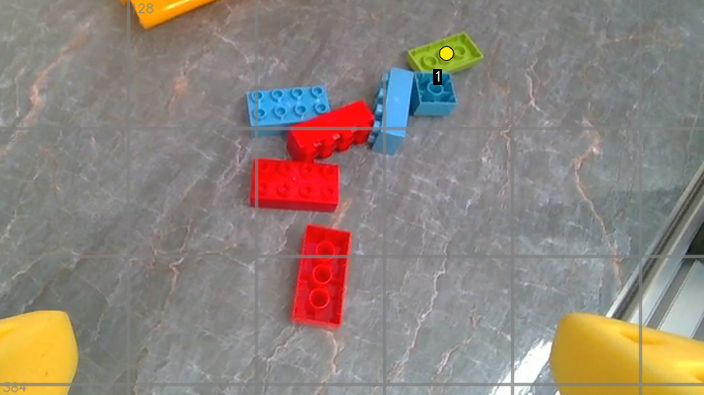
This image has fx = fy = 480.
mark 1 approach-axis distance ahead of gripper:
363 mm
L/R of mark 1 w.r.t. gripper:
Right
